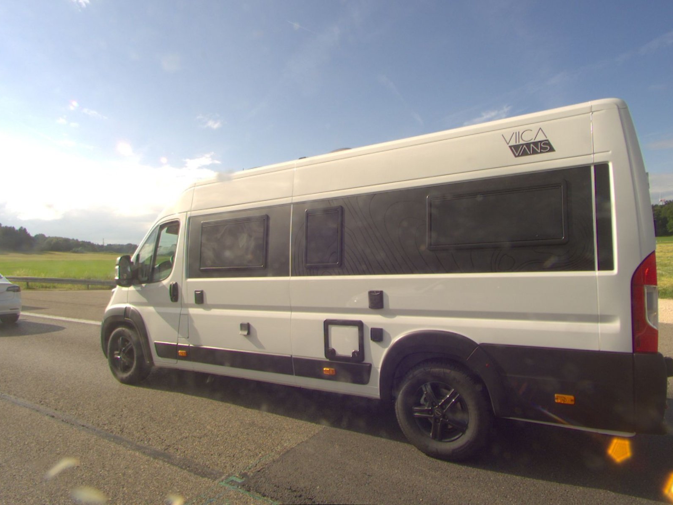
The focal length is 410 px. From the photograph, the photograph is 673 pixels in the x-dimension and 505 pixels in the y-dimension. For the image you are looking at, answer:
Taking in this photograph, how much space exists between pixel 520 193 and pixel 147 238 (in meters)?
4.18

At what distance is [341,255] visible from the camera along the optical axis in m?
3.57

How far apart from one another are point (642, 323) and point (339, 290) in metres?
2.09

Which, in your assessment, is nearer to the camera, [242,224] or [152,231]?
[242,224]

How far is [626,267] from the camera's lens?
8.49 ft

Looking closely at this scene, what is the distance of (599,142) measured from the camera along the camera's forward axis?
8.96 ft

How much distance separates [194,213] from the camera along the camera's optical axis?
461cm

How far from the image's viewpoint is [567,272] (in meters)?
2.70

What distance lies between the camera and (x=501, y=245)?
2974mm

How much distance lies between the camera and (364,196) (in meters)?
3.50

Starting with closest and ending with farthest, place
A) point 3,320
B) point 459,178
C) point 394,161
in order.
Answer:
point 459,178 < point 394,161 < point 3,320

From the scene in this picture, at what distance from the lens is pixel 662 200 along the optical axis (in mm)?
2588

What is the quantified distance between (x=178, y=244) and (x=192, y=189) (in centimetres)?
62

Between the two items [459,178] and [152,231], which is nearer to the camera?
[459,178]

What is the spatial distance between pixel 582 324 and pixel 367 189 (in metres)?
1.83

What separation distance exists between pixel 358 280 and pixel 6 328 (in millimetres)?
9834

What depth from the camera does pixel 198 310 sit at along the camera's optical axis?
14.5 feet

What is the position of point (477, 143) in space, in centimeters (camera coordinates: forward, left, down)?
(312, -105, -78)

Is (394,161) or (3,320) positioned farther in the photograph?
(3,320)

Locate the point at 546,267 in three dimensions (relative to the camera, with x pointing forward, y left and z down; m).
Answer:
(2.79, -1.40, 0.10)

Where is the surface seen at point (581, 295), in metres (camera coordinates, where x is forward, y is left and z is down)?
(2.68, -1.57, 0.27)

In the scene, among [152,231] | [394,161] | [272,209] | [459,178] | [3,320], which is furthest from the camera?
[3,320]

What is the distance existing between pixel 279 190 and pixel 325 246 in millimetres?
746
